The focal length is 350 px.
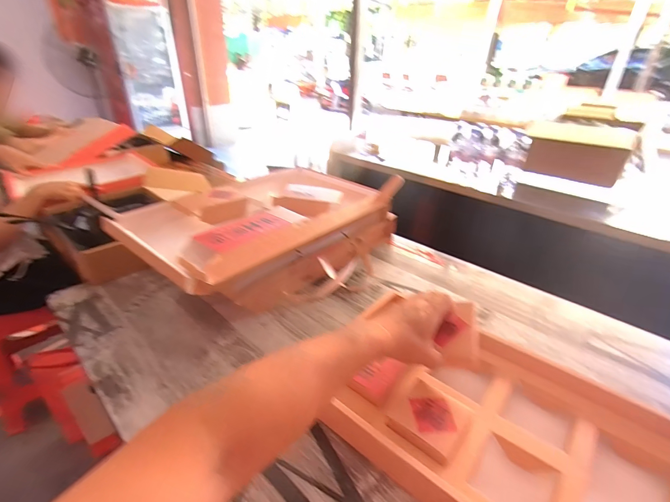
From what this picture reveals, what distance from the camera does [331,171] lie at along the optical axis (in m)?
1.572

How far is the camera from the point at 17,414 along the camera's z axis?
127.8 cm

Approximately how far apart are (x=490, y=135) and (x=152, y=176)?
3.756 feet

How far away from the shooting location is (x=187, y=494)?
0.757 ft

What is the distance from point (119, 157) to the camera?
158.9 cm

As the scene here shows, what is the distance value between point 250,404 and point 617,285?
1.732 m

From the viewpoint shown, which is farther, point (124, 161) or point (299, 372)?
point (124, 161)

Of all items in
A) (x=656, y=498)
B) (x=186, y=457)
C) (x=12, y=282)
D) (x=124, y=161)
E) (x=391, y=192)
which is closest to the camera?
(x=186, y=457)

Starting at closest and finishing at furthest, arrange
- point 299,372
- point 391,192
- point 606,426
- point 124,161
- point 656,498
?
point 299,372, point 656,498, point 606,426, point 391,192, point 124,161

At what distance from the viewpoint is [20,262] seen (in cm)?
112.7

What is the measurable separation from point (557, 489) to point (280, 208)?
65.7 centimetres

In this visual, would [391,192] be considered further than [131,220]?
Yes

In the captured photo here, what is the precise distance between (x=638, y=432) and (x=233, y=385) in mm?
526

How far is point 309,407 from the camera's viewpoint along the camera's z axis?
13.05 inches

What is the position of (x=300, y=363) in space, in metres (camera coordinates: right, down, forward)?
(-0.032, 0.106, 0.329)

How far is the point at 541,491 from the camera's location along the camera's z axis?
1.360 feet

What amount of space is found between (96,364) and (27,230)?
31.32 inches

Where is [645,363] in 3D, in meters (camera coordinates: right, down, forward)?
(0.556, 0.202, 0.625)

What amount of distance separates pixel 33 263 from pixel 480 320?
138.8cm

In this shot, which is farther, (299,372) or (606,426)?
(606,426)

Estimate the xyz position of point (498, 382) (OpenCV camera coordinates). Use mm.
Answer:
(248, 199, 529)

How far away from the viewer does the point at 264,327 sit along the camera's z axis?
67.7 centimetres

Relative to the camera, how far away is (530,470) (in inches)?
17.01
